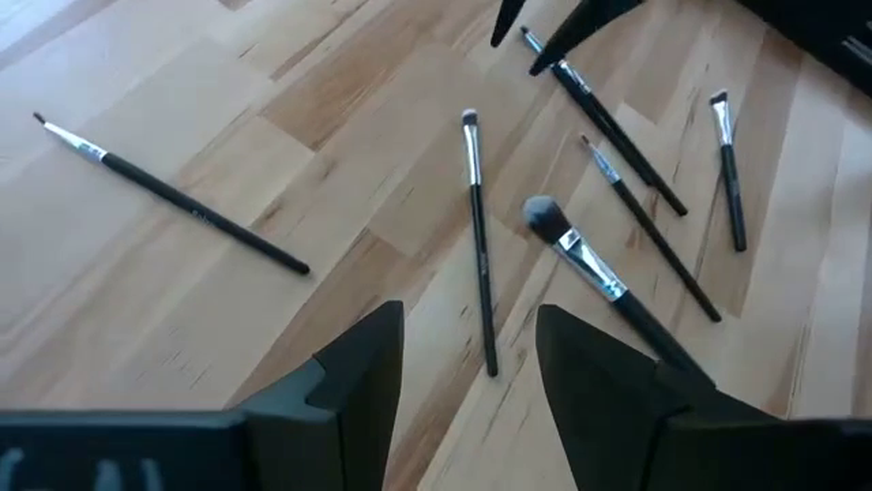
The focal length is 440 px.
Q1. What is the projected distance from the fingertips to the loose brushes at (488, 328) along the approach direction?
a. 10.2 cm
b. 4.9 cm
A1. a

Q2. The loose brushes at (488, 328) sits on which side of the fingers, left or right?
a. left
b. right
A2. b

